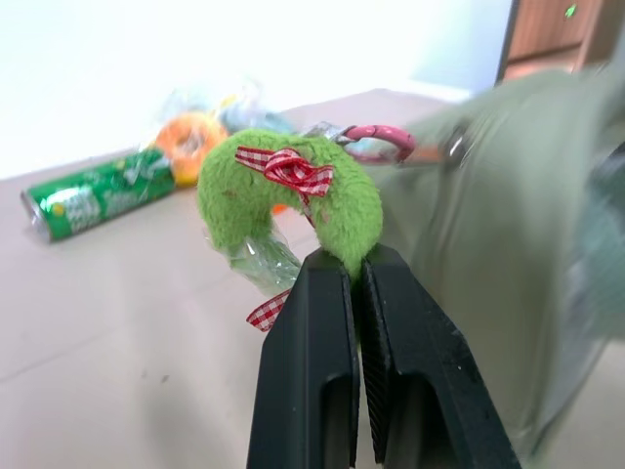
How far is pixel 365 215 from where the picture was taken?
8.4 cm

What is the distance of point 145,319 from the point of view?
28.0 cm

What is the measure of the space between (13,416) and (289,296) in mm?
240

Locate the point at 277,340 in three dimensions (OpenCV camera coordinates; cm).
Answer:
(-0.6, 1.8, 6.6)

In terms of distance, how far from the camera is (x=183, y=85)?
1.946 ft

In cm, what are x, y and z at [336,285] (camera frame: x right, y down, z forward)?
(0.4, 0.9, 7.2)

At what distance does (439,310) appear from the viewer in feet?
0.22

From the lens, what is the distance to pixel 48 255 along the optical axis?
356mm

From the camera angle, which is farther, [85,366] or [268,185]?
[85,366]

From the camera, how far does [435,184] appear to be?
0.332ft

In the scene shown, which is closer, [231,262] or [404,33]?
[231,262]

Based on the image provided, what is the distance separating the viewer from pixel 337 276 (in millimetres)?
75

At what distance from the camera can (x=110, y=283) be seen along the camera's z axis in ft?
1.04

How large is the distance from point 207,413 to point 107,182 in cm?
27.2

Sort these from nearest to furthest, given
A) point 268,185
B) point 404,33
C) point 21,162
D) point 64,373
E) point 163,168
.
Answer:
point 268,185, point 64,373, point 163,168, point 21,162, point 404,33

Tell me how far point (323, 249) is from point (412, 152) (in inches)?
1.43

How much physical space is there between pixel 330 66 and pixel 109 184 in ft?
1.76
